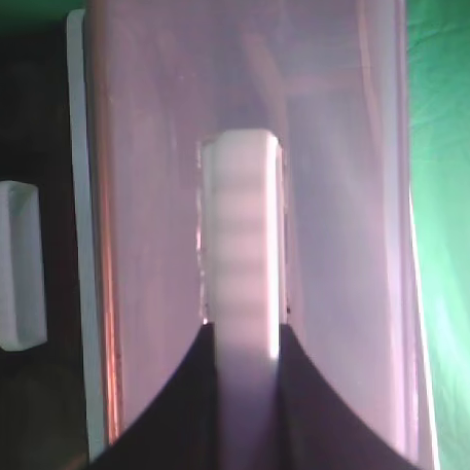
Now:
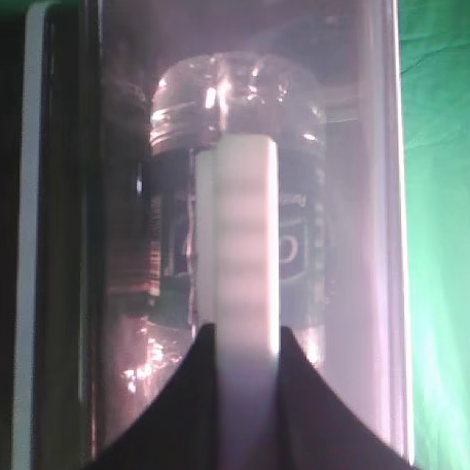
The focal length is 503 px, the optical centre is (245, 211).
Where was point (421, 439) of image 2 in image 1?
[438, 391]
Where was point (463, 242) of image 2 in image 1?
[465, 208]
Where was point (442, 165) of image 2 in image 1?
[441, 139]
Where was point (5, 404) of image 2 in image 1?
[76, 361]
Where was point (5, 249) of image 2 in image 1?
[67, 227]
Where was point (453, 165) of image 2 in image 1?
[451, 138]
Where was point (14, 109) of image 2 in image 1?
[67, 106]
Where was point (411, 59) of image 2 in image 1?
[407, 44]
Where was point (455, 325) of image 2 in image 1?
[462, 284]
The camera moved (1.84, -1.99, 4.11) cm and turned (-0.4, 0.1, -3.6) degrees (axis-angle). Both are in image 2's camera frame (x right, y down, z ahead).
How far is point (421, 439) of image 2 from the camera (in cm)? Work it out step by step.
Match in image 1: (438, 391)
Lens distortion: small
Without the rotation = (438, 391) rotated by (0.4, -0.1, 3.6) degrees = (425, 399)
Parallax in y = 399 − 439 = -40 px
Pixels from centre = 399 − 211 = 188 px
Depth = (focal length × move down − pixels from centre × move ahead) / parallax = (503 × (-1.99) − 188 × 4.11) / (-40) = (-1000.97 − 772.68) / (-40) = -1773.65 / (-40) = 44.3 cm
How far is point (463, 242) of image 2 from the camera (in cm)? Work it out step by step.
Match in image 1: (465, 208)
Lens distortion: small
Without the rotation = (465, 208) rotated by (0.4, -0.1, 3.6) degrees = (464, 218)
Parallax in y = 218 − 242 = -24 px
Pixels from centre = 218 − 211 = 7 px
Depth = (focal length × move down − pixels from centre × move ahead) / parallax = (503 × (-1.99) − 7 × 4.11) / (-24) = (-1000.97 − 28.77) / (-24) = -1029.74 / (-24) = 42.9 cm
